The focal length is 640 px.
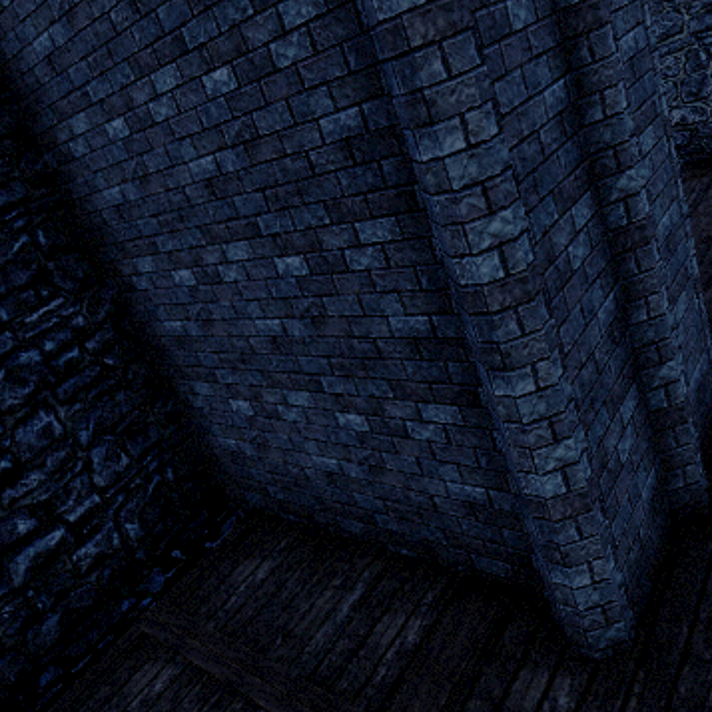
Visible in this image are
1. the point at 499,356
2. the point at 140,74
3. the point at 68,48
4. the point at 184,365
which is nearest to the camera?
the point at 499,356

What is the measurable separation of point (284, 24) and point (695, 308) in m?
4.52

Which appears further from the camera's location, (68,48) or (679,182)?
(679,182)

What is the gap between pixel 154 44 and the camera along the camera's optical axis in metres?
4.59

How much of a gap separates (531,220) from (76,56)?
13.7 ft

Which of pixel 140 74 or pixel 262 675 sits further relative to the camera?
pixel 262 675

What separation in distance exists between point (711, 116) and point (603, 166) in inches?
416

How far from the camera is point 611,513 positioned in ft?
15.2

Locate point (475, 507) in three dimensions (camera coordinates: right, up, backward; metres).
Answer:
(0.90, -1.17, -5.33)

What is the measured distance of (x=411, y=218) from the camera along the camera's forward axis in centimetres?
416

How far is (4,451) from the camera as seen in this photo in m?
5.88

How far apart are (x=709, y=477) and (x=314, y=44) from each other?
4.90 m

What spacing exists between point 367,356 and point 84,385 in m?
3.32

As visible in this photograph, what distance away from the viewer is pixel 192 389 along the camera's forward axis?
7043 millimetres

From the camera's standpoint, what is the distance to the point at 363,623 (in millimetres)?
5703

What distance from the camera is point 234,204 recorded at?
5.04m

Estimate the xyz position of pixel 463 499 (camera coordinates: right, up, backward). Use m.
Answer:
(0.81, -1.12, -5.36)

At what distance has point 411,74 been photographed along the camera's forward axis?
10.6ft

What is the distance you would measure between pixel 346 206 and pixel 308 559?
12.4 feet

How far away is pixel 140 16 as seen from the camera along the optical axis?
4512mm

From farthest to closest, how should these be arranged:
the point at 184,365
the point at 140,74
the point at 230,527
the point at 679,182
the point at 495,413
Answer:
1. the point at 230,527
2. the point at 184,365
3. the point at 679,182
4. the point at 140,74
5. the point at 495,413

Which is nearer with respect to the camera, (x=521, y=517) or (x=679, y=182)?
(x=521, y=517)

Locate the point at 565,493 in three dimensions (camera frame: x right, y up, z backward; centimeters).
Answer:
(127, -84, -429)
